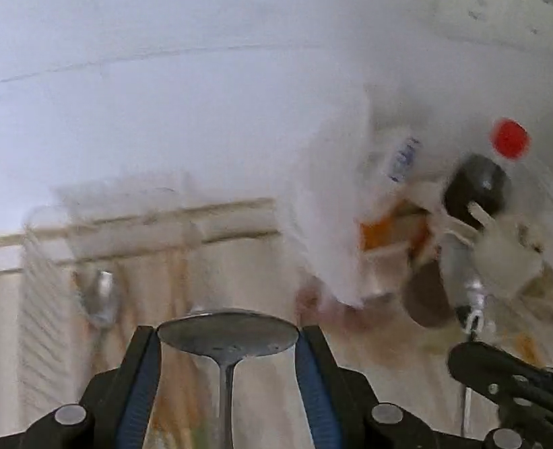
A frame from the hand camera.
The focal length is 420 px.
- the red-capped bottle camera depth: 32.8cm.
